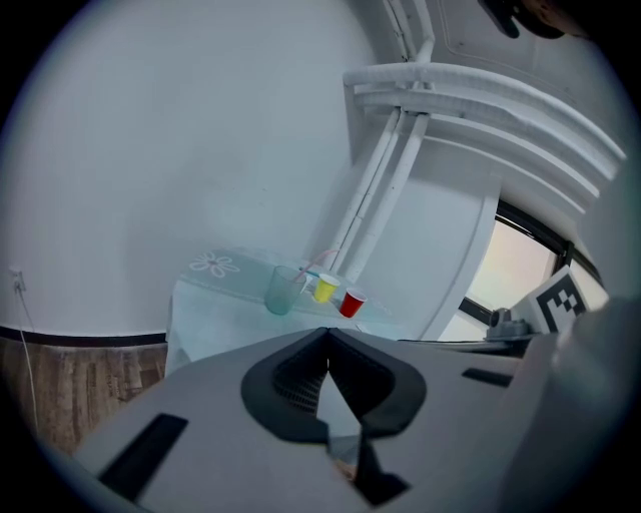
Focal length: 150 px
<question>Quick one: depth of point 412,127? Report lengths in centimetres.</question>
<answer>78.1</answer>
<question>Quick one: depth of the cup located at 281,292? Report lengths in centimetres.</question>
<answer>30.6</answer>
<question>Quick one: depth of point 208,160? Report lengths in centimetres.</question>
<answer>48.5</answer>
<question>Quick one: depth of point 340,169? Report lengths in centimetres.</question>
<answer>108.2</answer>
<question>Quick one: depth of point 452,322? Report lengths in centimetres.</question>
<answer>90.9</answer>
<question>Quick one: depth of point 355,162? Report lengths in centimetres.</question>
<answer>115.6</answer>
